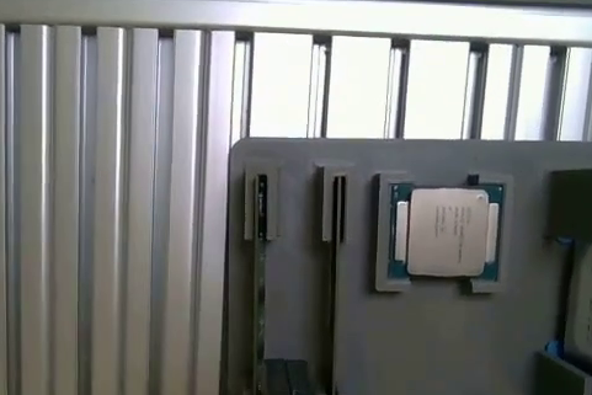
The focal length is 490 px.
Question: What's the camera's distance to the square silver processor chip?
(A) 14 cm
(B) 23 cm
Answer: (B) 23 cm

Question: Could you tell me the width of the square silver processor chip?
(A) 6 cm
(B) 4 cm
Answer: (B) 4 cm

